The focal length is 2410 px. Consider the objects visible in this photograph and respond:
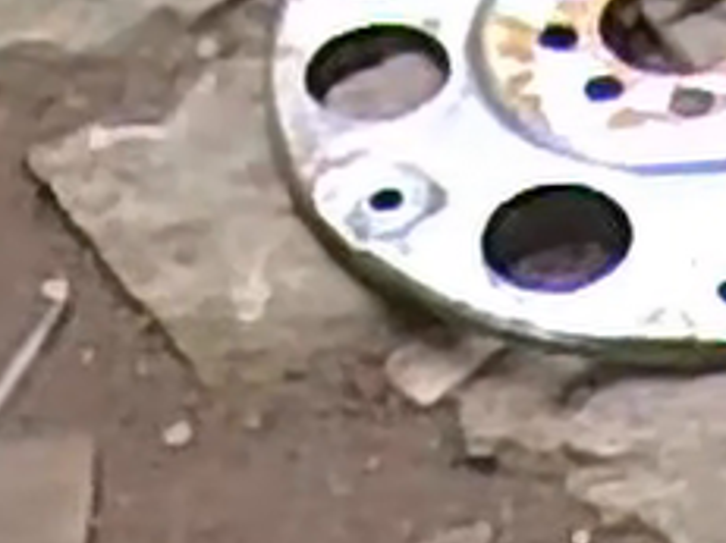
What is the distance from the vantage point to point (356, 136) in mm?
773

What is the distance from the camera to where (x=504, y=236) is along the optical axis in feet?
2.433

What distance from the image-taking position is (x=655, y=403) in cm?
70.4

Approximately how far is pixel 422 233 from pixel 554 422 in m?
0.078

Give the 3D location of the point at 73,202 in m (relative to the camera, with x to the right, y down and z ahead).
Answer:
(-0.091, -0.022, 0.788)

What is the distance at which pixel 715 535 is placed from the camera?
2.201 ft

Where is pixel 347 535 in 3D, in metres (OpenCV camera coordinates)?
(-0.005, 0.076, 0.699)

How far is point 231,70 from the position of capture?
815 millimetres

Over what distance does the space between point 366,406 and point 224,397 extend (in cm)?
4.4

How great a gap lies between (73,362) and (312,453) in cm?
8.3

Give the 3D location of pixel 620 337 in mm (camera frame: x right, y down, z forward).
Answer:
(76, 19, 709)

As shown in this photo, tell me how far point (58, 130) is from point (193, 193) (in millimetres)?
59

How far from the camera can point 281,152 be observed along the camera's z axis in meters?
0.778

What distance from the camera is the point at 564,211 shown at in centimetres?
74.3

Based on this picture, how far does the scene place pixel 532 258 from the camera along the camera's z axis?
0.734 m

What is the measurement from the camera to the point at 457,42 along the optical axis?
0.788m

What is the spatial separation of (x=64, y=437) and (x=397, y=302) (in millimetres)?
107
